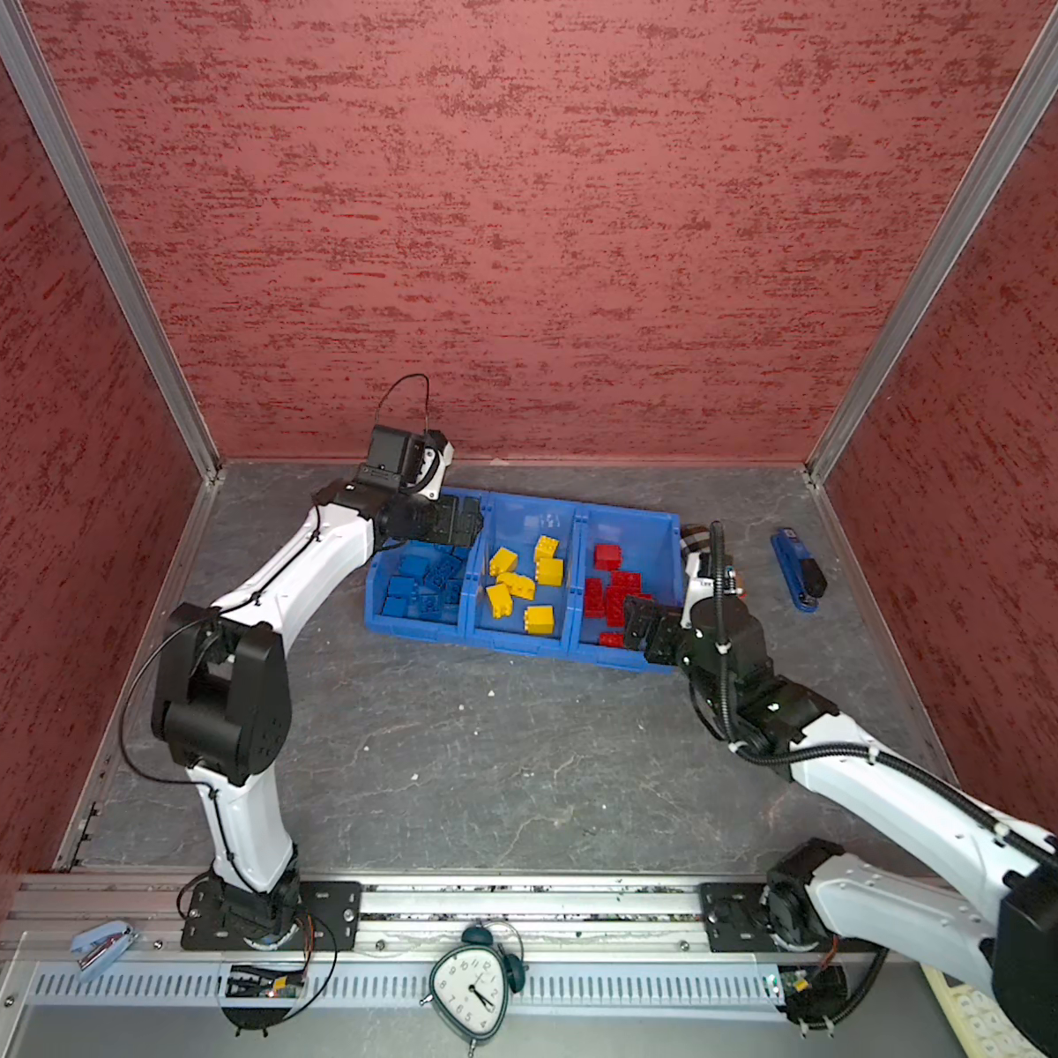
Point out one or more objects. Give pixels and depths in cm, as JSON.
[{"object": "yellow lego brick centre pile", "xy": [548, 570], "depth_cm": 104.9}, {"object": "yellow lego brick near bins", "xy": [546, 558], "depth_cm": 106.7}, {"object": "yellow lego brick", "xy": [518, 585], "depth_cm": 104.0}, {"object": "yellow lego brick", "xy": [539, 619], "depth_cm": 98.9}, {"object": "blue stapler on rail", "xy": [93, 948], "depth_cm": 72.7}, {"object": "white alarm clock", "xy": [478, 968], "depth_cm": 69.3}]
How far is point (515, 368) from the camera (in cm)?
109.9
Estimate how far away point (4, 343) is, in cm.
74.4
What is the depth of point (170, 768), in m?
0.873
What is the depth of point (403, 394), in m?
1.144
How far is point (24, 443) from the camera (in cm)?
77.5
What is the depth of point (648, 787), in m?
0.861
